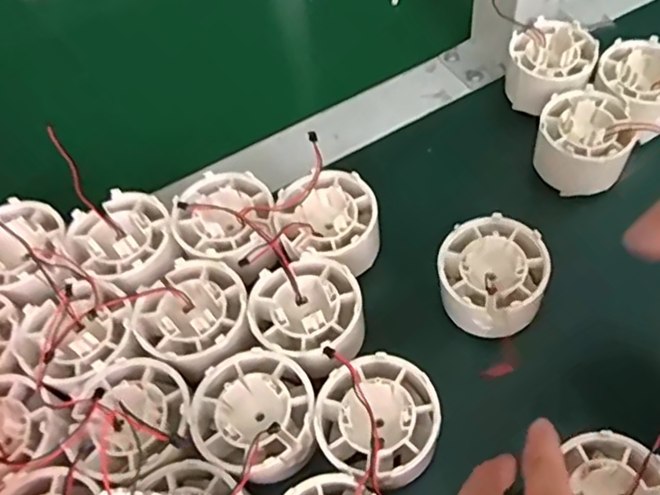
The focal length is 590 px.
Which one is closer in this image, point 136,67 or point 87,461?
point 87,461

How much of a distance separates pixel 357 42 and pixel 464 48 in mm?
477

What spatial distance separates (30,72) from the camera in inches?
28.38

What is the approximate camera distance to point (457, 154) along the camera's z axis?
39.6 centimetres

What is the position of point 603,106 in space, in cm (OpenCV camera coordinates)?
(15.5, -7.9, 32.1)

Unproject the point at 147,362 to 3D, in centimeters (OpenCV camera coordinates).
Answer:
(-7.9, 5.2, 27.6)

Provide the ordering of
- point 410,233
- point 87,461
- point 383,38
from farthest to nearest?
point 383,38, point 410,233, point 87,461

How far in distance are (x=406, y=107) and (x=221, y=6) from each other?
18.51 inches

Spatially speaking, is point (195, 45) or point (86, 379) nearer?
point (86, 379)

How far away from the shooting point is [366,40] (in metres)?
0.857

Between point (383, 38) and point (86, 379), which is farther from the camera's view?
point (383, 38)

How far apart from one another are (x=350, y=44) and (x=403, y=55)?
0.085m

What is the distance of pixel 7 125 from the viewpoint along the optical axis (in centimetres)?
73.3

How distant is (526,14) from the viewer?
362 millimetres

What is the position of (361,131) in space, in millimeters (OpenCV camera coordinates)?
(23, -73, 383)

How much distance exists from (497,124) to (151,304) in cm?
24.4

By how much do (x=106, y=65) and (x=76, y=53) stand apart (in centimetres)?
3.3

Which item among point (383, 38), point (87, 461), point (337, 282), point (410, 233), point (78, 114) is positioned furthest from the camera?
point (383, 38)

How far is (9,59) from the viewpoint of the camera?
70.8cm

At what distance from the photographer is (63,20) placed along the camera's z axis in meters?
0.715

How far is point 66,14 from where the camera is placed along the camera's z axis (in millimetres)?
714

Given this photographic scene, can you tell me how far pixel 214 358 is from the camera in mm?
275

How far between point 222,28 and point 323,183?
544 mm
